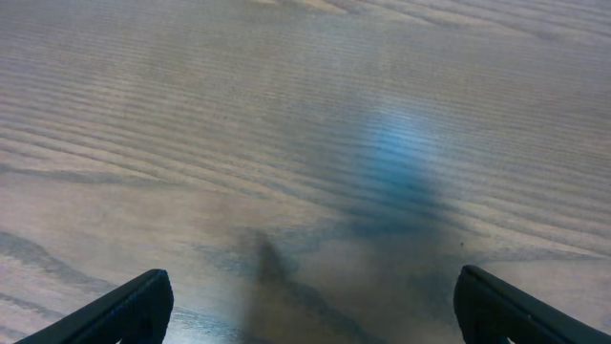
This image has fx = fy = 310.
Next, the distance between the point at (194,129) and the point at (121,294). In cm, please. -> 15.4 centimetres
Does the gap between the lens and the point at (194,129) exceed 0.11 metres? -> Yes
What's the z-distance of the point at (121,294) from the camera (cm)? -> 7.7 centimetres
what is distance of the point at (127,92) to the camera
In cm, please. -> 22.9 centimetres
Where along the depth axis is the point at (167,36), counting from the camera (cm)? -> 25.4 centimetres
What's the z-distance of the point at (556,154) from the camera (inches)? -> 8.2 inches
